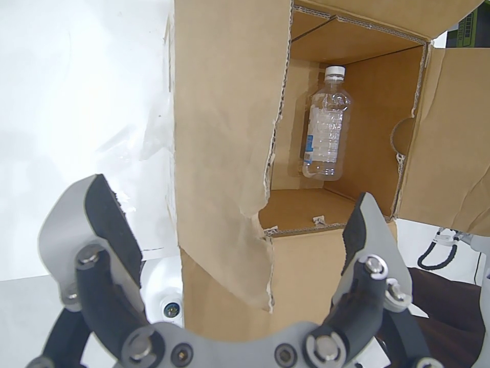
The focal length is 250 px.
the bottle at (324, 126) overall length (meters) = 0.186
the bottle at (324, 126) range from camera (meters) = 0.392
